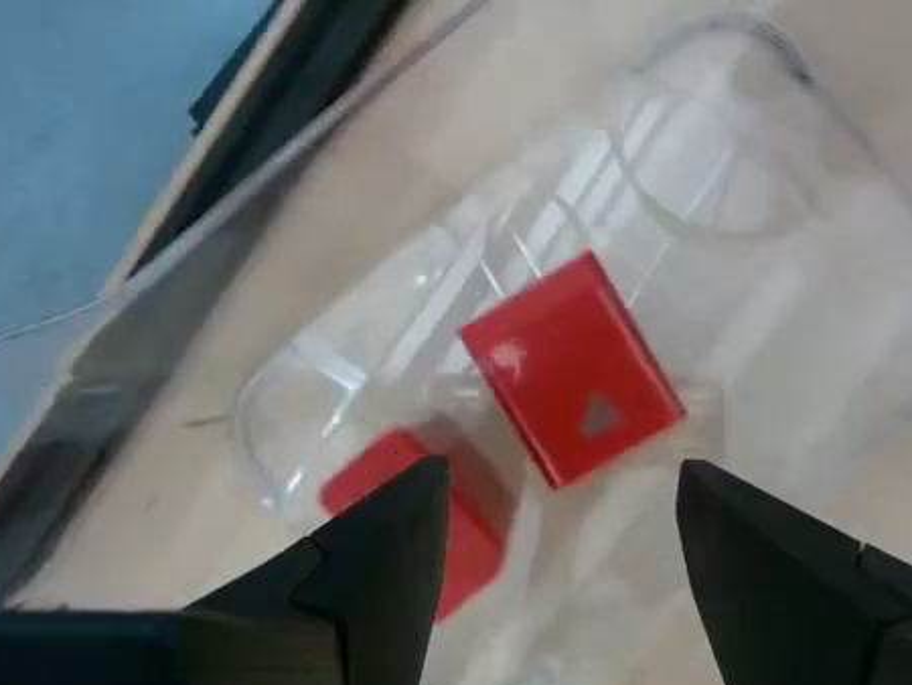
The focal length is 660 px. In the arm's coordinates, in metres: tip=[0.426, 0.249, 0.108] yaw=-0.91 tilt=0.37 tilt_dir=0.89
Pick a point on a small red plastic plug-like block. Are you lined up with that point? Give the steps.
Small red plastic plug-like block: pixel (560, 351)
Where the gripper would land: (561, 442)
Offset right in the picture ≈ 0.000 m
Offset up in the picture ≈ 0.026 m
Picture right, in the arm's axes = (cos(yaw), sin(yaw)) = (cos(-0.91), sin(-0.91)) = (0.614, -0.790)
Picture up, in the arm's axes = (-sin(yaw), cos(yaw)) = (0.790, 0.614)
Move = offset right × picture right + offset up × picture up = 0.000 × (0.614, -0.790) + 0.026 × (0.790, 0.614) = (0.021, 0.016) m
Target = tip + move = (0.426, 0.249) + (0.021, 0.016) = (0.447, 0.265) m
Distance to move = √(0.021² + 0.016²) = 0.026 m
Lined up (within 0.02 m)? 0.026 ≥ 0.02, so no
